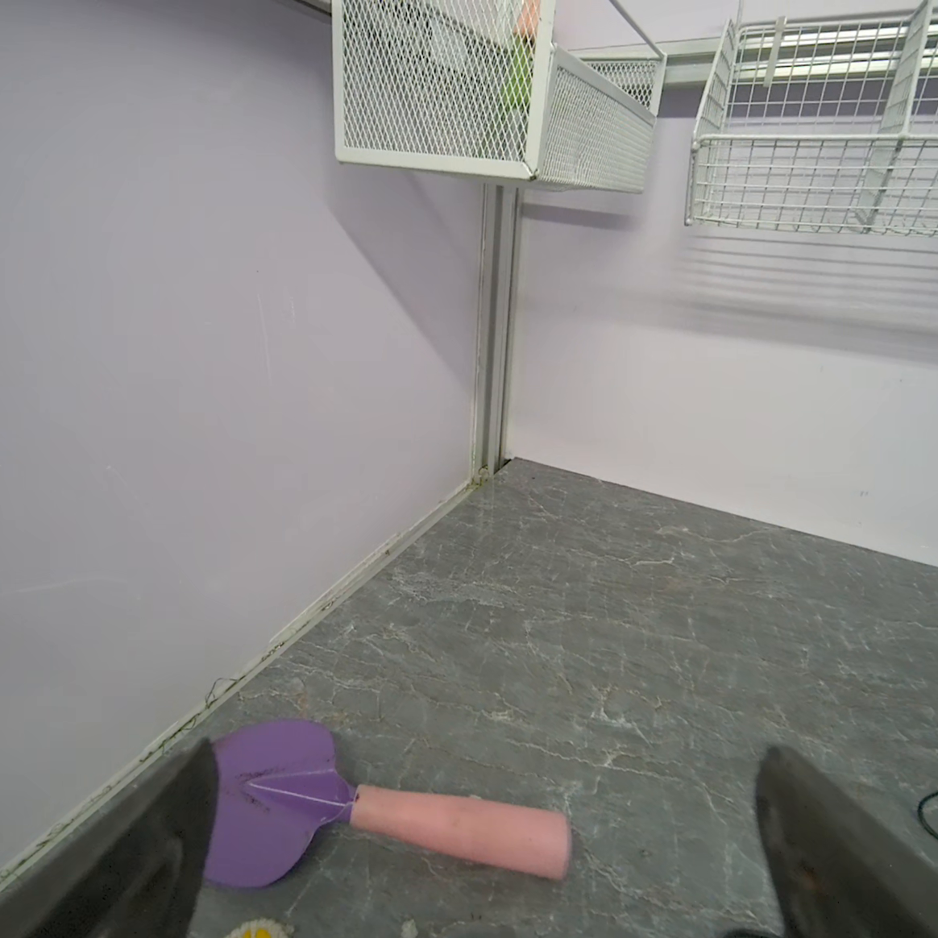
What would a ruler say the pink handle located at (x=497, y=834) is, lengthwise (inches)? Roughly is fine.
Around 4 inches.
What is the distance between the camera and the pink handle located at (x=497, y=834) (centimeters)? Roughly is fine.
Around 25 centimeters.
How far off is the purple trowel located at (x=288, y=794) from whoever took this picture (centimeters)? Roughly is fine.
Around 26 centimeters.
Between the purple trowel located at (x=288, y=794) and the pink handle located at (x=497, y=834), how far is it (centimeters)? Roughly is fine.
Around 10 centimeters.
